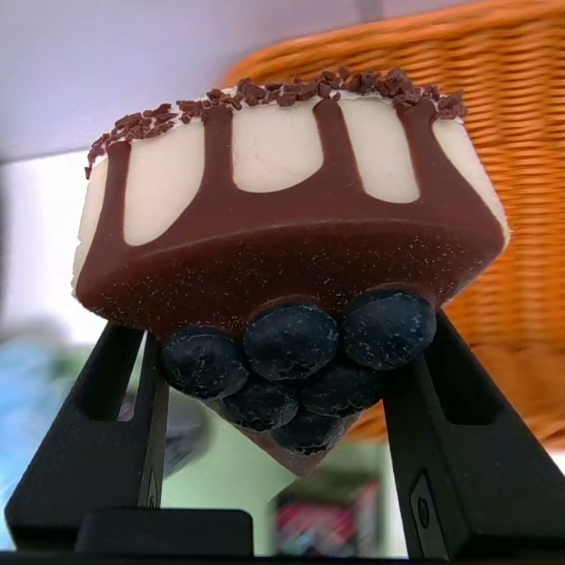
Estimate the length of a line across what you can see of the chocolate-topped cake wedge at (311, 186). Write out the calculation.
Physical span ≈ 7.6 cm
Endpoints: (162, 353), (408, 80)
Span in pixels = sqrt((408 - 162)^2 + (353 - 80)^2) = 367 px
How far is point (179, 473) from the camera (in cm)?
34.9
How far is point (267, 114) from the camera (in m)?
0.101
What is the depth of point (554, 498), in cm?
7.7
